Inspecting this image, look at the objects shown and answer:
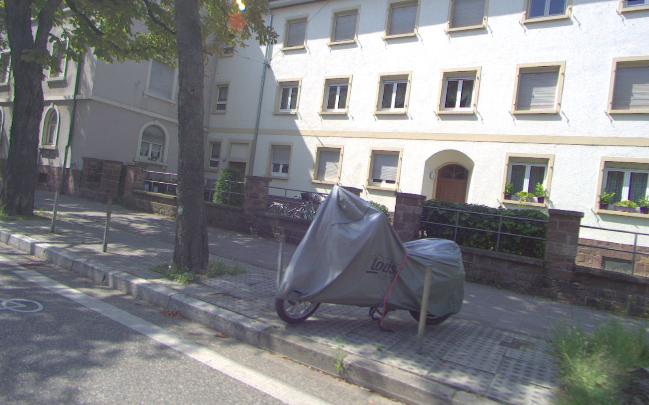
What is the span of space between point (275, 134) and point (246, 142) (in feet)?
5.95

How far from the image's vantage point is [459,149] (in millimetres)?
13879

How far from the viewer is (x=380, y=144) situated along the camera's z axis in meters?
15.7

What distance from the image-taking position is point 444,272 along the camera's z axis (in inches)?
169

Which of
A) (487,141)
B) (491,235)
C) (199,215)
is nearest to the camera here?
(199,215)

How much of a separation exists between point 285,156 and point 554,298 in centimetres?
1372

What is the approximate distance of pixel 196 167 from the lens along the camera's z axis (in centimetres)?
599

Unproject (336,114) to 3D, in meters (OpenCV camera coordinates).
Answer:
(0.54, -3.71, 16.85)

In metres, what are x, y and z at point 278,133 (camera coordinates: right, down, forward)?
(-2.20, -3.19, 18.67)

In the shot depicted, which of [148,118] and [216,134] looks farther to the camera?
[216,134]

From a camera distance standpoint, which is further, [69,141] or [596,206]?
[69,141]

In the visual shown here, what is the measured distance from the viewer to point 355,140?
644 inches

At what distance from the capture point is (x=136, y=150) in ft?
59.6

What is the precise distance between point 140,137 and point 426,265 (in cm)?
1731

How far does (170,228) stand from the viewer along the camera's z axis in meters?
10.6

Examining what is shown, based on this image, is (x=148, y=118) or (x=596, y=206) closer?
(x=596, y=206)

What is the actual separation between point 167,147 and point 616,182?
18622mm

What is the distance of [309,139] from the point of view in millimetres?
17634

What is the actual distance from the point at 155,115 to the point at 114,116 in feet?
6.15

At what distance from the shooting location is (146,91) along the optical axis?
717 inches

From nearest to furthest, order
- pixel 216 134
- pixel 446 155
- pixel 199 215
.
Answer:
pixel 199 215 < pixel 446 155 < pixel 216 134

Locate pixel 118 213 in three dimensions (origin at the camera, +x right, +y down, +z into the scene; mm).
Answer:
(-6551, 342, 12689)

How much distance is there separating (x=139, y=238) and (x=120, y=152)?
10648 millimetres
